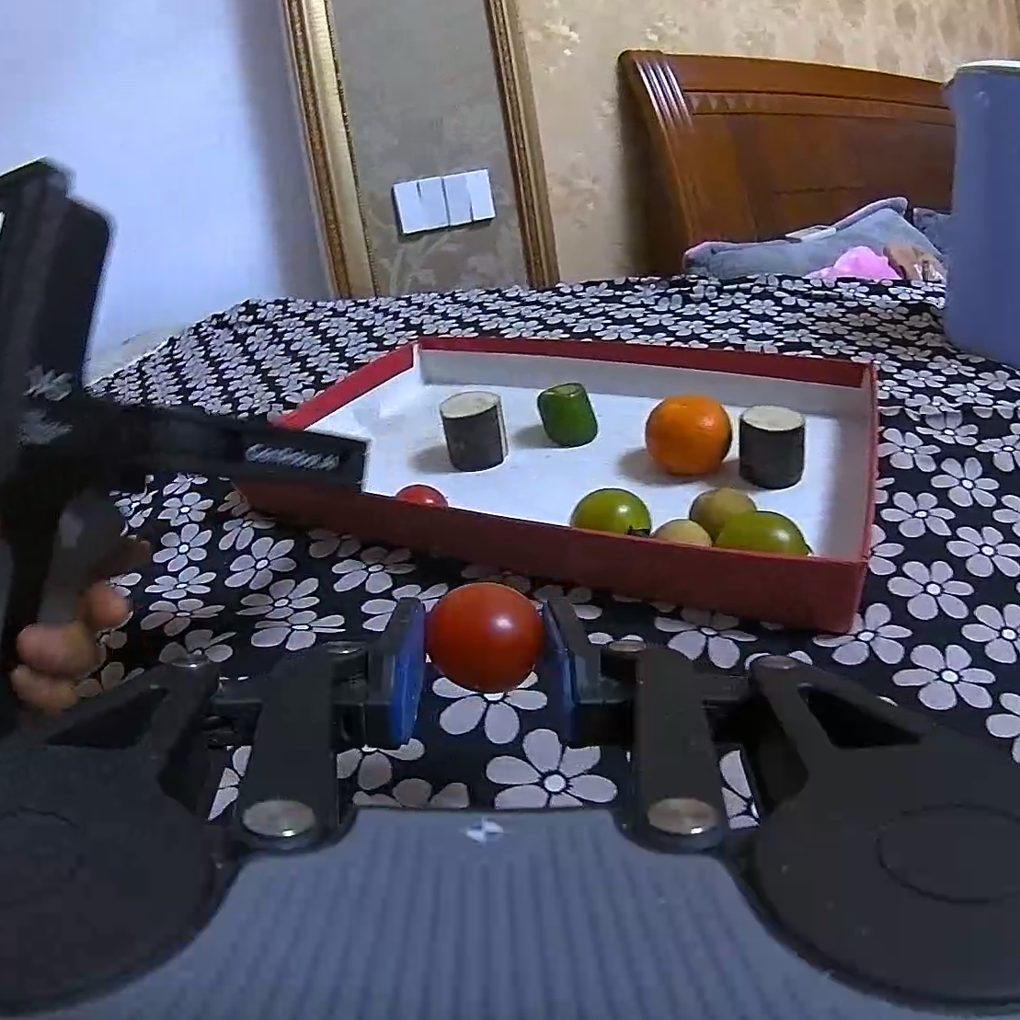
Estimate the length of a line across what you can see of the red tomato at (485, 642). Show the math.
Real span ≈ 2.3 cm
Edges: (485, 582), (485, 692)
Span in the image = 692 - 582 = 110 px
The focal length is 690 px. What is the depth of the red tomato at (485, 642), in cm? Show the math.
Distance = focal length × real span / span in the image = 690 × 2.3 / 110 = 14.4 cm
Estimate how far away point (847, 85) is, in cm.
132.6
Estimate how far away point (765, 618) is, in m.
0.231
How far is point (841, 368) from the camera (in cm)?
34.7
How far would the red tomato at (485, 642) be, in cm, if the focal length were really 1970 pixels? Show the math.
Distance = focal length × real span / span in the image = 1970 × 2.3 / 110 = 41.2 cm
